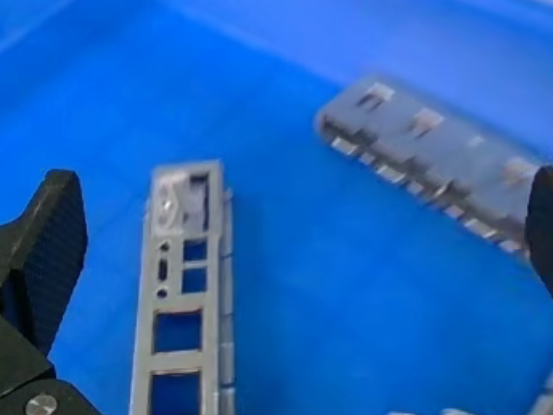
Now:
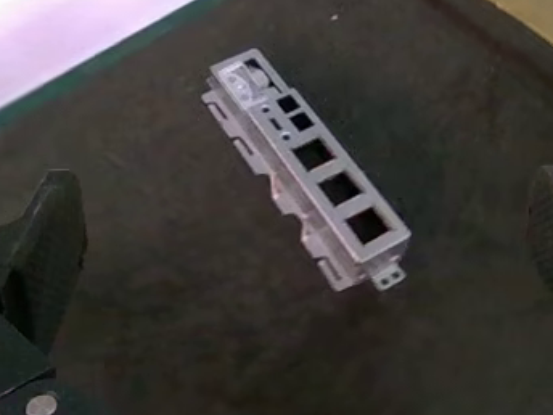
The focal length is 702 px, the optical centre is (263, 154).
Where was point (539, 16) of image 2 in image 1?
out of view
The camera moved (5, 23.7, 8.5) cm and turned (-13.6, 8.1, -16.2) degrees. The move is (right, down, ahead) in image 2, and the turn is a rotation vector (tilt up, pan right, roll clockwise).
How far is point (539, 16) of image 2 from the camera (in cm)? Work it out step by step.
In image 1: out of view, so can't triangulate
Depth ≈ 43.3 cm
